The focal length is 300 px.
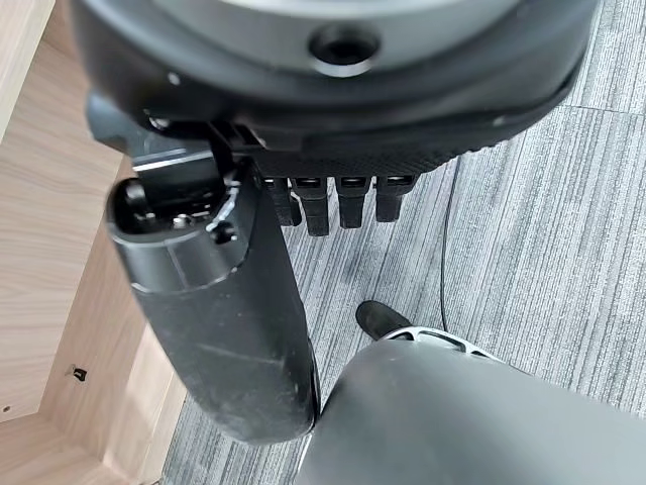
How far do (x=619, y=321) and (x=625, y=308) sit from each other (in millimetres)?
22

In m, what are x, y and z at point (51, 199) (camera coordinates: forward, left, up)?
(0.572, 0.506, 0.100)

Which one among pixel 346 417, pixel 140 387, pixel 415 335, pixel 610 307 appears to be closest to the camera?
pixel 346 417

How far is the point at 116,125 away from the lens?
0.190ft

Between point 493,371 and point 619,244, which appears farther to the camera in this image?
point 619,244

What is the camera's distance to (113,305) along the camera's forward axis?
0.640m

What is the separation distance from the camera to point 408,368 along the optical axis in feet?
0.293

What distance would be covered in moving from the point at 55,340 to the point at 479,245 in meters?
0.872

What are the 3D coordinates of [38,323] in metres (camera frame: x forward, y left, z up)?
(0.611, 0.569, -0.143)

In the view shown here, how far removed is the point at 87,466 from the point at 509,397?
811 millimetres

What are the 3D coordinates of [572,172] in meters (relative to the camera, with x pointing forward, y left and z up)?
(0.499, -0.410, 0.132)

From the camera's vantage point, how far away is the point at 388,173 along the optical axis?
3.26 inches

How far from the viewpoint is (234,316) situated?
0.067 meters

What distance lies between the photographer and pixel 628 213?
0.472 m

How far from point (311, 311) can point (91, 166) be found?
0.529m

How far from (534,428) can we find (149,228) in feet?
0.294

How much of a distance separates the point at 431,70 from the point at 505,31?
10mm

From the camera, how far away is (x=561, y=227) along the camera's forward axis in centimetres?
49.5

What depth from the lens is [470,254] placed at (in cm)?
52.5

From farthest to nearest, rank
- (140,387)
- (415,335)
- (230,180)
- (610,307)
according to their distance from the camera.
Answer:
(140,387) > (610,307) > (415,335) > (230,180)

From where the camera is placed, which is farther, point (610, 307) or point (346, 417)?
point (610, 307)

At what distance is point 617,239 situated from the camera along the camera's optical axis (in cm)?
47.3

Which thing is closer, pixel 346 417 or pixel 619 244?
pixel 346 417
